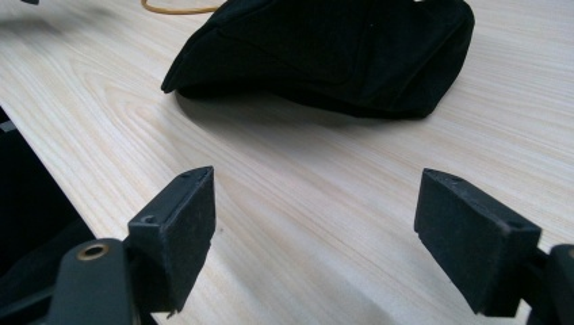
(1) Give the depth of the hat @ (325,54) relative to the camera. Reply in plain English.
Solution: The depth is 16.0 centimeters.
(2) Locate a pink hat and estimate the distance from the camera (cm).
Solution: I can't tell, because I don't see any pink hat.
